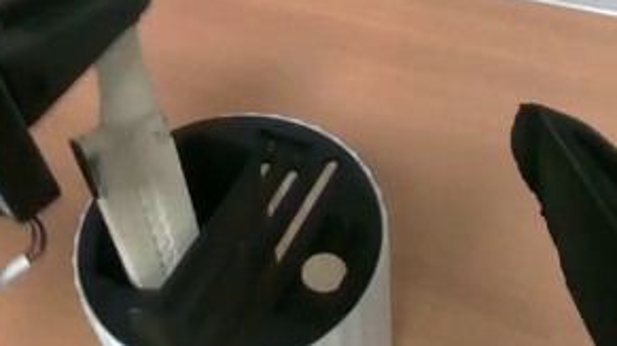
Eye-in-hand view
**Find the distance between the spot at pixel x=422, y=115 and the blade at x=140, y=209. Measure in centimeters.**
40.6 cm

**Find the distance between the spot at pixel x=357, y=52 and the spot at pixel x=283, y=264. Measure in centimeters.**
45.4 cm

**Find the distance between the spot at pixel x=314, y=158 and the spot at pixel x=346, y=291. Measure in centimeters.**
7.2 cm

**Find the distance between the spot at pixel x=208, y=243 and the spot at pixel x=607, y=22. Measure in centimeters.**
54.9 cm

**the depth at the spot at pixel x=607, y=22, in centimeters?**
71.7 cm

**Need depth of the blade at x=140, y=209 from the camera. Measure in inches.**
12.1 in

